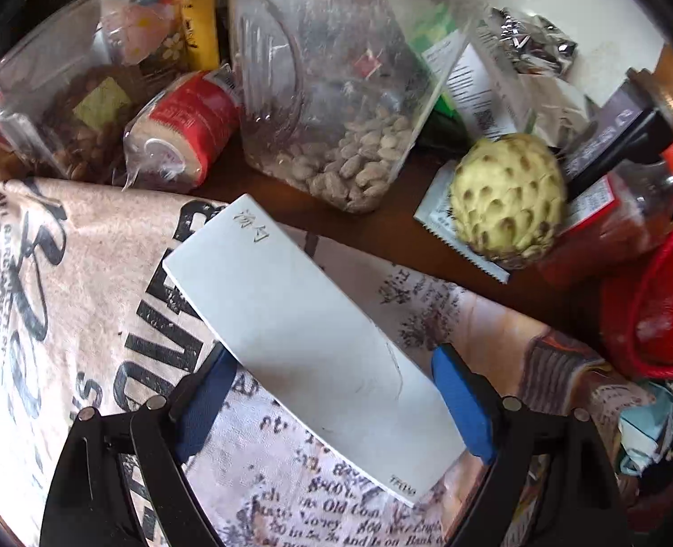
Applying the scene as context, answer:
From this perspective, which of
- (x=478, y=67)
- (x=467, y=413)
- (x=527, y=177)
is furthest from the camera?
(x=478, y=67)

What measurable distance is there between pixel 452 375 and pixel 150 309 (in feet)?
0.453

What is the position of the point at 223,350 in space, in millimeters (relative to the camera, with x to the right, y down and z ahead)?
(-44, 29, 97)

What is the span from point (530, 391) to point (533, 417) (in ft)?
0.266

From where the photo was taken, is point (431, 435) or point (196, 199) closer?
point (431, 435)

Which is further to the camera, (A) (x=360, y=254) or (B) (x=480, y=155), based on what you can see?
(A) (x=360, y=254)

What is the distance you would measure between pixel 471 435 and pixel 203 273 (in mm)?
113

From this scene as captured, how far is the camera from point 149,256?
0.391 feet

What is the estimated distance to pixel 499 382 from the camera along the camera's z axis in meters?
0.122

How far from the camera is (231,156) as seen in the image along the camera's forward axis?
168 mm

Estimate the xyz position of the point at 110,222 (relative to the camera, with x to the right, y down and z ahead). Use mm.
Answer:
(-130, -29, 117)

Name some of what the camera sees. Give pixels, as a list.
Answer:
- newspaper-print tablecloth [86,262]

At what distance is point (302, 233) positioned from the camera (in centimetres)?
13.9

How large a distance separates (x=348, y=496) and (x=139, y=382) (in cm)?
11.3

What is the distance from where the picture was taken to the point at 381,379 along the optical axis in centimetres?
10.0

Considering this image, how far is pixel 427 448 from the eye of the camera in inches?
3.67

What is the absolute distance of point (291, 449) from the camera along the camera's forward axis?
0.103m

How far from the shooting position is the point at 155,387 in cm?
10.1
